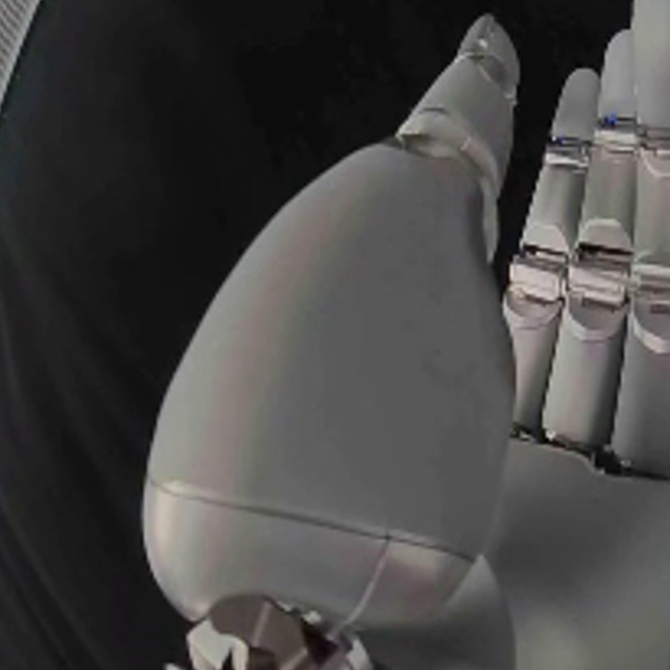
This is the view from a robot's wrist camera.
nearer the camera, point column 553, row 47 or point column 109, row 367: point column 553, row 47
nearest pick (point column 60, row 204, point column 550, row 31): point column 550, row 31
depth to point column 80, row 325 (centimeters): 79.9
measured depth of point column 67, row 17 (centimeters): 87.3
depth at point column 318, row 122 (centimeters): 62.5
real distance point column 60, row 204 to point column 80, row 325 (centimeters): 20.7
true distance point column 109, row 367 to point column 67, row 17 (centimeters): 66.3
